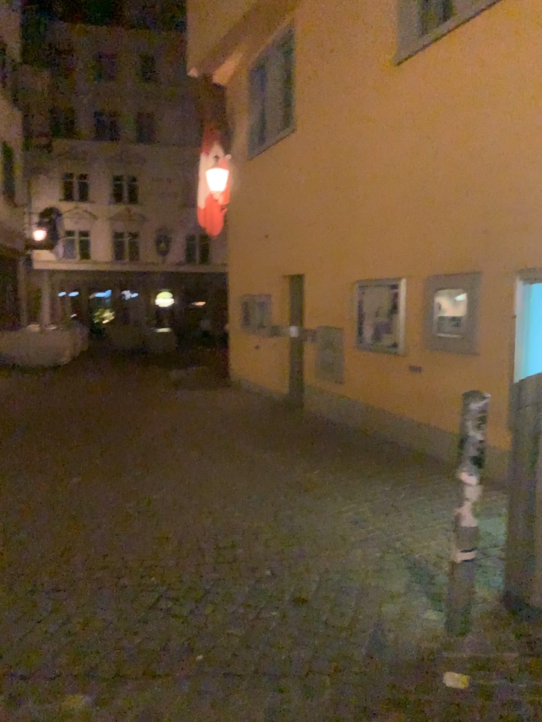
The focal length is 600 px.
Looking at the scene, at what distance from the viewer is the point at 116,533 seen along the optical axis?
409cm

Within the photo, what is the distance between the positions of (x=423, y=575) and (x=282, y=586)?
0.82 meters

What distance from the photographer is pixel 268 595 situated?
321 centimetres

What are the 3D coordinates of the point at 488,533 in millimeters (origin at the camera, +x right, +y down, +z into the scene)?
(1312, 1082, 3621)

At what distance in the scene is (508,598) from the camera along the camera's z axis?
2.99 m

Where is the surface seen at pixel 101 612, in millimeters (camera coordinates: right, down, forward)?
(-855, 1317, 3064)

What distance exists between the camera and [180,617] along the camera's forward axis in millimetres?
2996

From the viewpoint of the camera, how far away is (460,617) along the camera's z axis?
9.77ft

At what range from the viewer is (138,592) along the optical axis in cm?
327

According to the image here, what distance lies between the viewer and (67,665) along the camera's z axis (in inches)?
103

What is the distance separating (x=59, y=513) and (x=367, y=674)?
275 cm

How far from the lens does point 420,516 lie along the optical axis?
4.40 m

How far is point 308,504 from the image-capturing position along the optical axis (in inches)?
185

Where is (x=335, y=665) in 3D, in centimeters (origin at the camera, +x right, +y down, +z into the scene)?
(28, 134, 259)
